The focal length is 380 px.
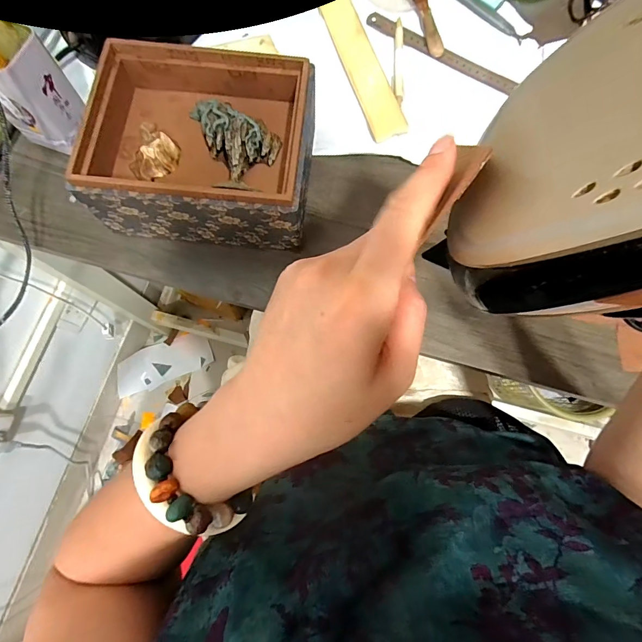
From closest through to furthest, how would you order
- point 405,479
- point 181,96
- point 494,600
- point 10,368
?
point 494,600 → point 405,479 → point 181,96 → point 10,368

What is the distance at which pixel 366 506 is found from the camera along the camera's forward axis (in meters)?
0.238

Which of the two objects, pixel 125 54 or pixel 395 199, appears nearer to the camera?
pixel 395 199

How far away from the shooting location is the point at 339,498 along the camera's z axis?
0.256m

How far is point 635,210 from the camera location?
0.337 feet

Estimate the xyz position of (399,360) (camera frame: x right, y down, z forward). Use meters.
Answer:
(0.035, 0.018, 0.167)

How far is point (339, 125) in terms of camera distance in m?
0.472

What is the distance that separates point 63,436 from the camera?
2.922 ft

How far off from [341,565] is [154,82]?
47.8 centimetres

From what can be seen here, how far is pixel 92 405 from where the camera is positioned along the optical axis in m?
0.958

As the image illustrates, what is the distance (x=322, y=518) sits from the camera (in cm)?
23.8

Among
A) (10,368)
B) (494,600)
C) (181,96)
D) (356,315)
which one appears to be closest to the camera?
(356,315)

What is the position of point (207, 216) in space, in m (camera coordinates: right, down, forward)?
(-0.111, -0.102, 0.366)

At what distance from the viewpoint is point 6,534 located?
795 mm

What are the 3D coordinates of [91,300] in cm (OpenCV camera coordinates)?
(-50.5, -4.6, 82.7)

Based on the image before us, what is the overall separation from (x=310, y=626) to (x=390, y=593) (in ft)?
0.140

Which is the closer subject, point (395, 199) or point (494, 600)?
point (395, 199)

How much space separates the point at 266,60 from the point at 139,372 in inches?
36.90

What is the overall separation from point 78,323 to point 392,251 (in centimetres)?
86.9

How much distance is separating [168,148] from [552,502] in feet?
1.473

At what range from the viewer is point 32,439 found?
79.5 cm

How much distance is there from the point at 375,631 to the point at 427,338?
0.282 metres

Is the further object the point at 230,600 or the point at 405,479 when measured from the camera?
the point at 405,479
